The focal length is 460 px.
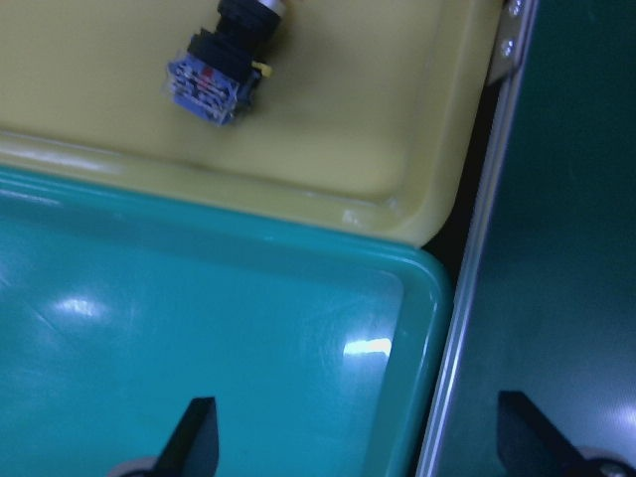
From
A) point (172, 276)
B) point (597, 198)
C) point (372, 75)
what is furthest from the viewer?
point (172, 276)

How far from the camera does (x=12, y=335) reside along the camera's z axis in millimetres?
276

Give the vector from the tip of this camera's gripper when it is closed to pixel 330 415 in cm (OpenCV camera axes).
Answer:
(-0.6, 4.4, 10.7)

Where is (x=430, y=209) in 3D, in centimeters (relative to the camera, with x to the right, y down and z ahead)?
(5.2, -1.4, 21.6)

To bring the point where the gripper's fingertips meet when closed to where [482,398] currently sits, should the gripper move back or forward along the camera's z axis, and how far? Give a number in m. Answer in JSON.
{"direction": "forward", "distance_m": 0.029}

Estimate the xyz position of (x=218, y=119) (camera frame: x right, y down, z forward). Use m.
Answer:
(-0.048, -0.058, 0.221)

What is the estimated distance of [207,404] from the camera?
13.9 cm

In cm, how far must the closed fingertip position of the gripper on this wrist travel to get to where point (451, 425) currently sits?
5.7

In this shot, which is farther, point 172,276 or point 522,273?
point 172,276

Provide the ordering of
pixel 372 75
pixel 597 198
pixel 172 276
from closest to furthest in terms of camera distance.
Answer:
pixel 597 198 < pixel 372 75 < pixel 172 276

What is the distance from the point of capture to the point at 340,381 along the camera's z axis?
0.263m

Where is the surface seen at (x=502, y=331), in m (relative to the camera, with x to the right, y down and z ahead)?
(0.073, 0.037, 0.184)

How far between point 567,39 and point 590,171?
0.048 m

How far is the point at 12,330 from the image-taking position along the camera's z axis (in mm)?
275

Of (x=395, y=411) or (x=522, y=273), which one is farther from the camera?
(x=395, y=411)

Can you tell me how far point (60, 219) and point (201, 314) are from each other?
96 millimetres

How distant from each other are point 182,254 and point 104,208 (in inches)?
1.90

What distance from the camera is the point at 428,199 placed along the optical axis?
0.216 m

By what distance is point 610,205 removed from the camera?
0.564ft

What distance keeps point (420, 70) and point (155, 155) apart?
0.483ft

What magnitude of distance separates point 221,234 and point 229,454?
0.461ft

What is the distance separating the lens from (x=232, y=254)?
10.00 inches

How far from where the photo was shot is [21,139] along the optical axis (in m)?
0.253

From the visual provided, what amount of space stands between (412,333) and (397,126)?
10.8 cm

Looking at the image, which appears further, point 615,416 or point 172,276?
point 172,276

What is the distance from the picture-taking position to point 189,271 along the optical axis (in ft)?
0.848

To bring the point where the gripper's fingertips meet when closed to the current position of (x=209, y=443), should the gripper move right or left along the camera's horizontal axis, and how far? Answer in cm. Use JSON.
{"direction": "left", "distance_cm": 4.5}
